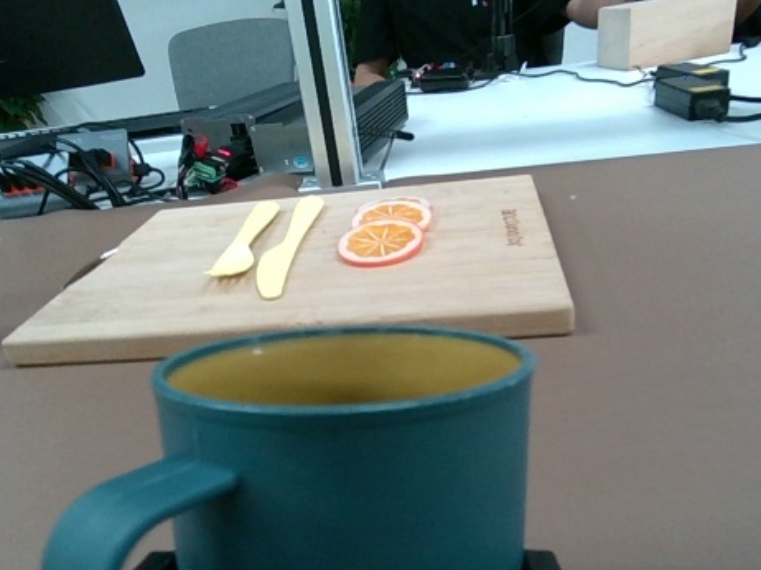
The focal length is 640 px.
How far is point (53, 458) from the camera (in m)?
0.295
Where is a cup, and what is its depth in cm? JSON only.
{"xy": [340, 475], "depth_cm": 10.5}
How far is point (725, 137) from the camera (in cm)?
62.2
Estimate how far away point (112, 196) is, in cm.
70.3
